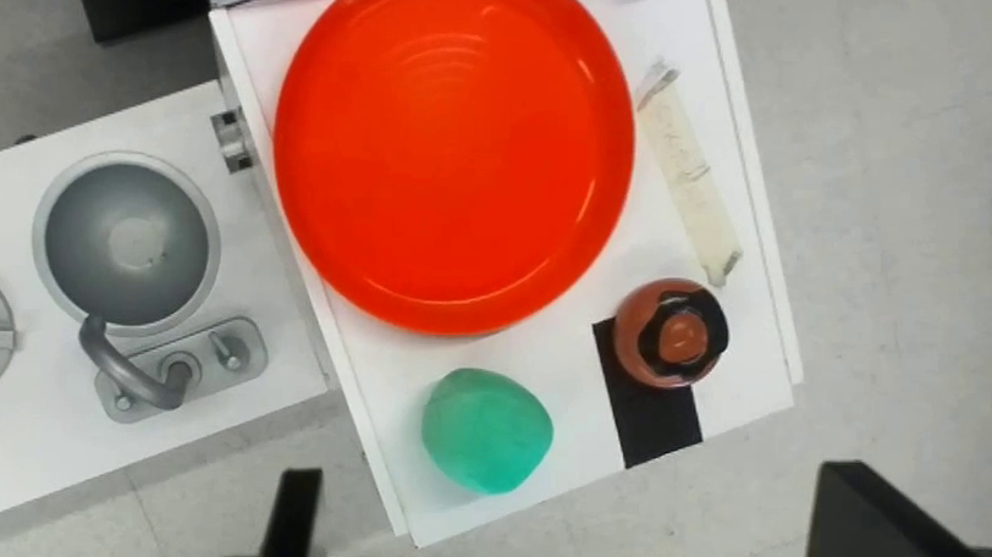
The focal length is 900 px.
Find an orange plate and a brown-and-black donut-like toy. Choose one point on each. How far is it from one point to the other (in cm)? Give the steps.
Orange plate: pixel (452, 111), depth ≈ 45.5 cm
Brown-and-black donut-like toy: pixel (670, 331), depth ≈ 47.4 cm
Gap across the image ≈ 16.0 cm
Depth gap = 47.4 − 45.5 = 1.9 cm
Total distance = √(gap across the image² + depth gap²) = √(16.0² + 1.9²) = 16.1 cm
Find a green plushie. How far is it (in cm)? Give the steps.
Location: (485, 417)
Edges: (432, 396), (536, 466)
Span in the image = √((536 − 432)² + (466 − 396)²) = 125 px
Real span ≈ 6.3 cm
Depth = focal length × real span ÷ span in the image = 900 × 6.3 ÷ 125 = 45.4 cm
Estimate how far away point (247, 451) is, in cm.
130.8
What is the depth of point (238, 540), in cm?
133.7
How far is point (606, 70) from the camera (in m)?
0.446
